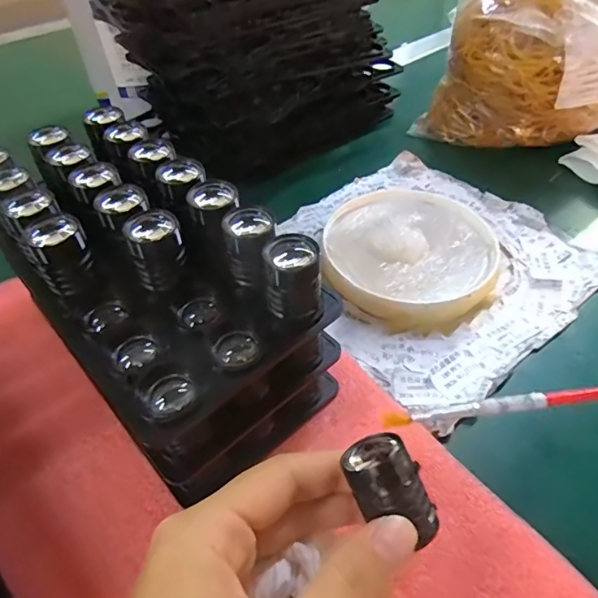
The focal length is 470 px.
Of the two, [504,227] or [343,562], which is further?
[504,227]

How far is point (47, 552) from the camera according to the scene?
200mm

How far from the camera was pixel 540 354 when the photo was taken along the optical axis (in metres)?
0.285

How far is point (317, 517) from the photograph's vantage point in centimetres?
17.3

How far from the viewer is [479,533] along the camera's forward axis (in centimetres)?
20.7

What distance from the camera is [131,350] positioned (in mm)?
195

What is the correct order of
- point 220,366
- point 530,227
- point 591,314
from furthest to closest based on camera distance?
point 530,227
point 591,314
point 220,366

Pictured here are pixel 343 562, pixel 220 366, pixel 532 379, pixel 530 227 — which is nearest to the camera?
pixel 343 562

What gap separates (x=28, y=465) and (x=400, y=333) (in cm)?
21.5

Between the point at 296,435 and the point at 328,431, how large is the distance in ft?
0.054

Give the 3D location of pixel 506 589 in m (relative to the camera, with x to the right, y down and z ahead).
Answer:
(0.086, 0.120, 0.192)

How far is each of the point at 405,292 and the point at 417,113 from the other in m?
0.359

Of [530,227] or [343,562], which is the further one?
[530,227]

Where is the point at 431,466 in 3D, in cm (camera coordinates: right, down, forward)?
(6.4, 8.1, 22.6)

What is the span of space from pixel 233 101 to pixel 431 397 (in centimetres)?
26.5

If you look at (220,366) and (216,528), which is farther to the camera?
(220,366)

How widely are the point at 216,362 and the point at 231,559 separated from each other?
7.5cm

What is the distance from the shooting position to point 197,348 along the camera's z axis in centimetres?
19.4

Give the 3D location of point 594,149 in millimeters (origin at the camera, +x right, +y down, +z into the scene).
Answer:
(253, -127, 399)

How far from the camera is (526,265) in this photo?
1.082 feet

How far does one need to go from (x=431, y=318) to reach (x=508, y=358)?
50 millimetres

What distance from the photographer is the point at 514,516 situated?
211mm

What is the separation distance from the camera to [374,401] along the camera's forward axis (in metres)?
0.253
